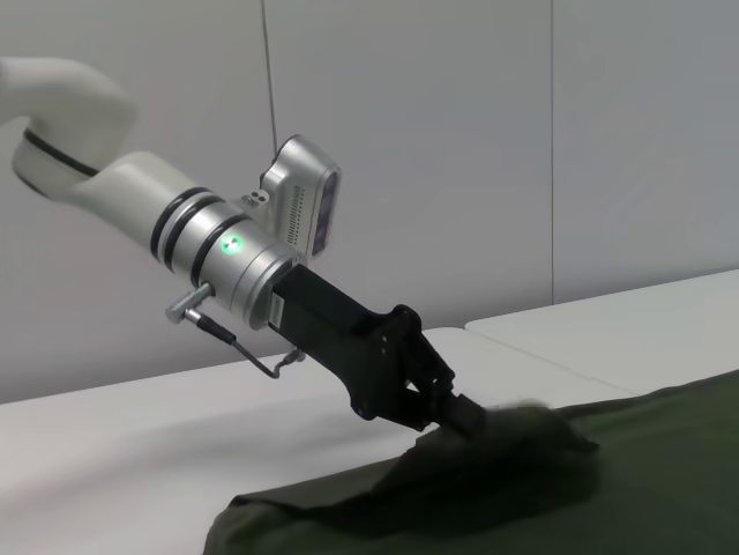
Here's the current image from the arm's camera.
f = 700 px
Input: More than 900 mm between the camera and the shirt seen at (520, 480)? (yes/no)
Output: no
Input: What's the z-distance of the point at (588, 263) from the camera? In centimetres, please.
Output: 105.1 cm
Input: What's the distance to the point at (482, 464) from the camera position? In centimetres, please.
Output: 48.6 cm
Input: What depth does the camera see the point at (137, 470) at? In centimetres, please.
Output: 54.6 cm
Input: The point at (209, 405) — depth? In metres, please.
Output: 0.673 m
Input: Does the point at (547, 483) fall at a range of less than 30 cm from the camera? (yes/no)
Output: no
